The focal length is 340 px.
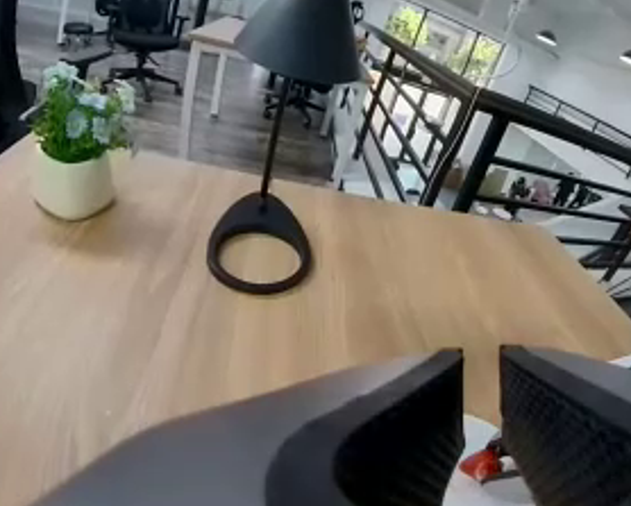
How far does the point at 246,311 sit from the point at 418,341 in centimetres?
21.7

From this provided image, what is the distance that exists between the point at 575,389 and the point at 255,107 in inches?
132.92

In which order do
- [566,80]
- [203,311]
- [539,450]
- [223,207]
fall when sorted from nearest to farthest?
[539,450] < [203,311] < [223,207] < [566,80]

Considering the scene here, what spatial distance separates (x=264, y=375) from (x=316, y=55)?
12.92 inches

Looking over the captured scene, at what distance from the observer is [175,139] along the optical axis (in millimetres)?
2360

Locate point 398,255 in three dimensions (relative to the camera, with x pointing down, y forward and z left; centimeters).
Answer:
(0.6, 58.8, -13.7)

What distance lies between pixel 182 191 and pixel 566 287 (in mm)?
744

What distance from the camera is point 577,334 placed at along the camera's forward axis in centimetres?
47.3

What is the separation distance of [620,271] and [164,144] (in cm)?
325.6

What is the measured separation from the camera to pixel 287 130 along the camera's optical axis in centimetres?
289.9

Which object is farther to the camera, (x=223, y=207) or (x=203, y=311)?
(x=223, y=207)

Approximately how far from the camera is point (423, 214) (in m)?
0.725

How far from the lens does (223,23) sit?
6.702ft

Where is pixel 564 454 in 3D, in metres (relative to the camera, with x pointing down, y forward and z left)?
(0.056, 0.068, -0.055)

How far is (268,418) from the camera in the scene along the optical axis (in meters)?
0.085

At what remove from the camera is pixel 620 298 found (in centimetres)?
187.7

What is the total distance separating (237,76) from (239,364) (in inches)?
157.73

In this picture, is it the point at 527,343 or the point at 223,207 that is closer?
the point at 527,343

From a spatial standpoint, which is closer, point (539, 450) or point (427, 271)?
point (539, 450)

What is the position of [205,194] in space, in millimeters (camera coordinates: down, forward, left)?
(-93, 618, 188)

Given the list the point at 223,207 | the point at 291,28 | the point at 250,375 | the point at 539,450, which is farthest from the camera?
the point at 223,207

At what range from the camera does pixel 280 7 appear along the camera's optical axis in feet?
1.043

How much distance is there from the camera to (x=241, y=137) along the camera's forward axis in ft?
8.600
